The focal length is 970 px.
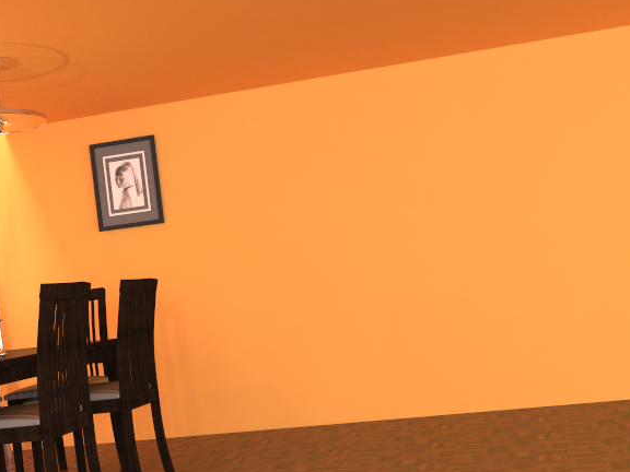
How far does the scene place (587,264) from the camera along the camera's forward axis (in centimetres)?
453

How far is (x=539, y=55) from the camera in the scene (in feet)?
15.1

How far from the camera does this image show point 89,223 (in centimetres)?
510

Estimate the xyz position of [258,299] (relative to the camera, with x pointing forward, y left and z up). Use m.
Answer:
(4.88, 0.28, -0.32)

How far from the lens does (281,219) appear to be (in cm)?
486

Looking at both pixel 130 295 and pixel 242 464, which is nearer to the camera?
pixel 130 295

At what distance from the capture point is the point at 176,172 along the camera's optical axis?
16.4 ft

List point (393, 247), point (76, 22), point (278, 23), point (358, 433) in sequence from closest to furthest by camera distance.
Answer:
point (76, 22) < point (278, 23) < point (358, 433) < point (393, 247)

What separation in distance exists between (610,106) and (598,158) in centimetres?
25

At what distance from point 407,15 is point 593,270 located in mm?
1526

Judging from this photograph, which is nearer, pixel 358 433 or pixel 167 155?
pixel 358 433

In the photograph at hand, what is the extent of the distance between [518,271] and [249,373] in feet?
4.68

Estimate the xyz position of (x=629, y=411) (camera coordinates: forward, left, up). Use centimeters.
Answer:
(414, -135, -75)

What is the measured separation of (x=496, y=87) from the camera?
15.2ft

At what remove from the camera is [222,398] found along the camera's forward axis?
4912mm

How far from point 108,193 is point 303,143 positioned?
106 cm

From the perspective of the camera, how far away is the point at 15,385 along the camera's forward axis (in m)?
5.17

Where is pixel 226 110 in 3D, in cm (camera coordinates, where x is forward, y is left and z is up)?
(494, 45, 63)

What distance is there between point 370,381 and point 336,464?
1.07 meters

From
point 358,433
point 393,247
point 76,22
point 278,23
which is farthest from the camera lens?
point 393,247

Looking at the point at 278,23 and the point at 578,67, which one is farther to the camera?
the point at 578,67

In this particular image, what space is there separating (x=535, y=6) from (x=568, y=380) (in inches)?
68.1

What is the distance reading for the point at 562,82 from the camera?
4.57 m
